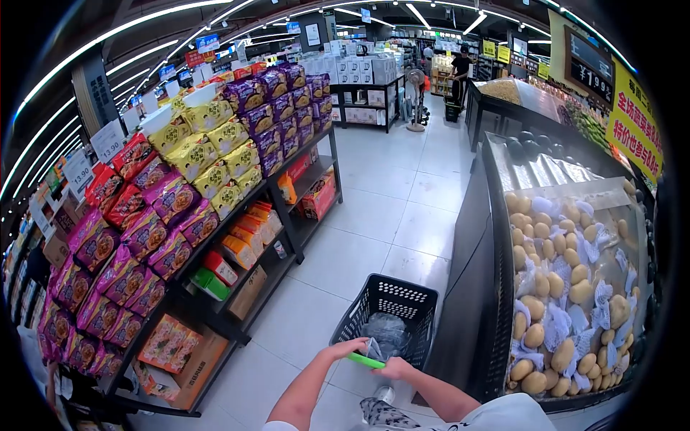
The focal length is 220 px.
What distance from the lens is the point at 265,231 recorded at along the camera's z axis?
50.54 inches

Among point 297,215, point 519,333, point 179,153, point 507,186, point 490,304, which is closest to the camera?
point 519,333

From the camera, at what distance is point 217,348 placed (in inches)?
43.60

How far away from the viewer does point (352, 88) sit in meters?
2.90

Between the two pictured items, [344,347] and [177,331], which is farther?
[177,331]

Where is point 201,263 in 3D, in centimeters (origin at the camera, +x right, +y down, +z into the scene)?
(-67.3, 18.6, 97.6)

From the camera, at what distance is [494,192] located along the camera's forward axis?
844mm

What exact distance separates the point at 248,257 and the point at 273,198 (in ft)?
1.24

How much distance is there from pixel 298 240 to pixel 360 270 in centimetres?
54.2

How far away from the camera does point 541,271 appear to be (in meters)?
0.43

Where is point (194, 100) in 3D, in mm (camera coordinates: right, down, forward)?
(-658, -601, 763)

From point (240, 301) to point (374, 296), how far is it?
2.747 ft

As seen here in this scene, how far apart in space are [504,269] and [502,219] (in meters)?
0.22

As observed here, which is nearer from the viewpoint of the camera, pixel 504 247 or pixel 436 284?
pixel 504 247

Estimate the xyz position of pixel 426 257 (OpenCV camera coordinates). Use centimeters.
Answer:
(77.1, 25.2, 171.1)

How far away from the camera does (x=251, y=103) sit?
0.94 m

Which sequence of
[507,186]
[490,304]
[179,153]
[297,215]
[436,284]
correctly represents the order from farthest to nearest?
[297,215]
[436,284]
[507,186]
[179,153]
[490,304]

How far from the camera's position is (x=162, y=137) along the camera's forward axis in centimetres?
72.3

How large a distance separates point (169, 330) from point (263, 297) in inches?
28.54

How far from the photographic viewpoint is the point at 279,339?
128.8 cm

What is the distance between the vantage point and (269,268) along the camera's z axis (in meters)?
1.60

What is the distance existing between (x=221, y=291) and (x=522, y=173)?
1748mm
